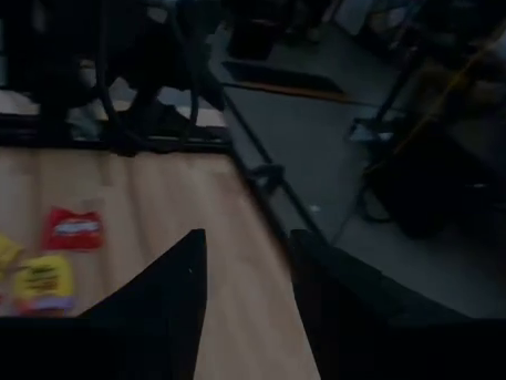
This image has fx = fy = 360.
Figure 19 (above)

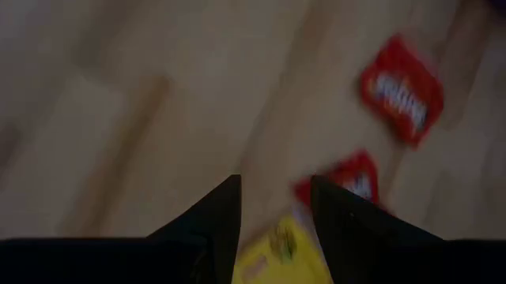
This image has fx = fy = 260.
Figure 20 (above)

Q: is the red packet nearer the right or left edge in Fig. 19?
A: left
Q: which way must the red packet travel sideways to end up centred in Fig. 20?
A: left
